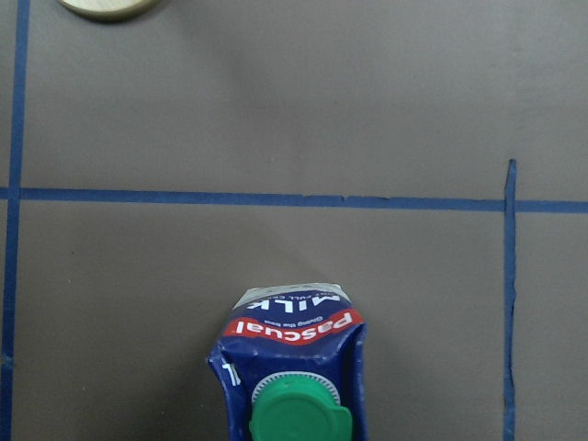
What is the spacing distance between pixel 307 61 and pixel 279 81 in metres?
0.03

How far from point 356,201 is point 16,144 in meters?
0.28

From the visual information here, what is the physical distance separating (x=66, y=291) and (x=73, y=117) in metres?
0.14

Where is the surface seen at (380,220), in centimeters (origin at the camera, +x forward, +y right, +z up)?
(34.4, 6.9, 0.2)

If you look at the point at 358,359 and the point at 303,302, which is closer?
the point at 358,359

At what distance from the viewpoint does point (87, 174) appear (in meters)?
0.34

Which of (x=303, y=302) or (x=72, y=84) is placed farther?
(x=72, y=84)

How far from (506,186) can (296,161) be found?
0.561 feet

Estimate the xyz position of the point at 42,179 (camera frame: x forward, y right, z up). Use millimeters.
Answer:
(344, -203, 35)

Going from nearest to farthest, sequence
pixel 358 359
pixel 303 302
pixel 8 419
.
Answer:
pixel 358 359
pixel 303 302
pixel 8 419

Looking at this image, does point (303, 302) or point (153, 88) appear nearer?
point (303, 302)

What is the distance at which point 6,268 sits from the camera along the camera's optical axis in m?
0.34

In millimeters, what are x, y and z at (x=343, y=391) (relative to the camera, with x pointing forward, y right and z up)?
(167, 19, -66)

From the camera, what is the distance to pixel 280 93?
347 millimetres

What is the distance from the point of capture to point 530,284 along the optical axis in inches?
13.48

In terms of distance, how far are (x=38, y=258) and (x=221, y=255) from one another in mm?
147

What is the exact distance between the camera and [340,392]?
166 millimetres

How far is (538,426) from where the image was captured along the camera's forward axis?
0.34m

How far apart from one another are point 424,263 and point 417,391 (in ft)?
0.34

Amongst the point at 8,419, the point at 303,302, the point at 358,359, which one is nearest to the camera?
the point at 358,359

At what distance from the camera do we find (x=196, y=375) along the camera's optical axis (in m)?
0.34

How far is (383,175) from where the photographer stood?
1.132ft

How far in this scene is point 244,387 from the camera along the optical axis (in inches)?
6.53
